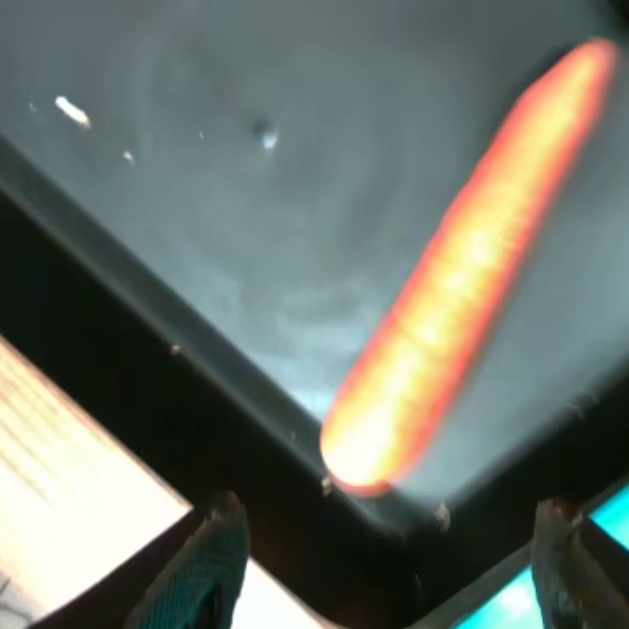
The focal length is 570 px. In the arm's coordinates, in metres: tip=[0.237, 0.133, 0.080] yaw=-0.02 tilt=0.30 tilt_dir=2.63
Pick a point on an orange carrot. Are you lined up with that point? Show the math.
Orange carrot: at (395, 397)
Going straight down, the gripper lands at: (461, 351)
Error right in the image ≈ -0.018 m
Error up in the image ≈ -0.013 m
Image right, in the arm's axes = (cos(yaw), sin(yaw)) = (cos(-0.02), sin(-0.02)) = (1.000, -0.020)
Image up, in the arm's axes = (-sin(yaw), cos(yaw)) = (0.020, 1.000)
Move = error right × image right + error up × image up = -0.018 × (1.000, -0.020) + (-0.013) × (0.020, 1.000) = (-0.018, -0.013) m
New position = tip + move = (0.237, 0.133) + (-0.018, -0.013) = (0.219, 0.120) m
Length of the move = √((-0.018)² + (-0.013)²) = 0.022 m
Lined up (within 0.02 m)? 0.022 ≥ 0.02, so no
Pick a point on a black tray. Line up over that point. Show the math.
Black tray: at (363, 555)
Going straight down, the gripper lands at: (461, 351)
Error right in the image ≈ -0.029 m
Error up in the image ≈ -0.080 m
Image right, in the arm's axes = (cos(yaw), sin(yaw)) = (cos(-0.02), sin(-0.02)) = (1.000, -0.020)
Image up, in the arm's axes = (-sin(yaw), cos(yaw)) = (0.020, 1.000)
Move = error right × image right + error up × image up = -0.029 × (1.000, -0.020) + (-0.080) × (0.020, 1.000) = (-0.031, -0.079) m
New position = tip + move = (0.237, 0.133) + (-0.031, -0.079) = (0.206, 0.054) m
Length of the move = √((-0.031)² + (-0.079)²) = 0.085 m
Lined up to begin with (within 0.02 m)? 0.085 ≥ 0.02, so no
